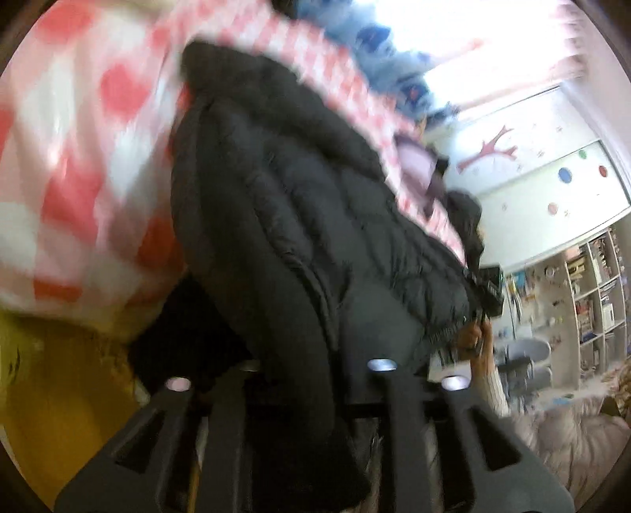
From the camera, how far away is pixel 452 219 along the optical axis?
1.290m

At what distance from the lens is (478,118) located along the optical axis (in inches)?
56.87

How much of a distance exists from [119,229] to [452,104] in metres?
1.943

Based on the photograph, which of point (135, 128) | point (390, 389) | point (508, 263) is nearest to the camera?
point (390, 389)

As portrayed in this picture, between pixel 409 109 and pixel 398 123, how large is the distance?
301 mm

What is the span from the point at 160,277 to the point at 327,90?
2.673 feet

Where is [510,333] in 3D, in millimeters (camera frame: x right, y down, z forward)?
(1460, 566, 1293)

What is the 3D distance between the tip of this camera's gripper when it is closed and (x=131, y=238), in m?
0.165

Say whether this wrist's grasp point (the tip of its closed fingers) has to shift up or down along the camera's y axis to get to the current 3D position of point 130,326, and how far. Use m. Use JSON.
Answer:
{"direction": "down", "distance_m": 0.036}

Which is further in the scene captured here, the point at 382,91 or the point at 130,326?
the point at 382,91

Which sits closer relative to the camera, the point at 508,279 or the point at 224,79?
the point at 224,79

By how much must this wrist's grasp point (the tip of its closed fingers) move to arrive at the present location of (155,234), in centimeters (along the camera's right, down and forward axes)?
(-14.2, -5.5, 5.6)

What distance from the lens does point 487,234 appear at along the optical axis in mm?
1465

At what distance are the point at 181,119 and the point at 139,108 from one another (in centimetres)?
6.7

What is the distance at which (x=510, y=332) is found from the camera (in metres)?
1.297

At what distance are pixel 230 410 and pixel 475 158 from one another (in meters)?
2.154

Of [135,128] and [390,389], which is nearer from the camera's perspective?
[390,389]

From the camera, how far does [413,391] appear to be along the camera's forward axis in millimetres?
68

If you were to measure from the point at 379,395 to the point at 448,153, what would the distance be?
214.4 cm

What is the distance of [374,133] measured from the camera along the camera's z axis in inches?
35.69

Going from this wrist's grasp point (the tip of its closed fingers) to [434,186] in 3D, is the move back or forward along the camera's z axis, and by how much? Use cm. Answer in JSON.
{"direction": "forward", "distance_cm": 81.9}

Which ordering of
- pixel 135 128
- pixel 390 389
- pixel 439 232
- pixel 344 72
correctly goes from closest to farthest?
pixel 390 389, pixel 135 128, pixel 344 72, pixel 439 232

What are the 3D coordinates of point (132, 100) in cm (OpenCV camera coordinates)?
(-17.1, -14.8, 14.6)

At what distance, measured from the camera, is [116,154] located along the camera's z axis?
0.139 m

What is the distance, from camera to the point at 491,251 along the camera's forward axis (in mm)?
1431

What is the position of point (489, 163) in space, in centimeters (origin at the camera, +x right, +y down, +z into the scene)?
(140.6, -74.6, 145.2)

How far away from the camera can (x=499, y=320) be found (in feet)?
4.453
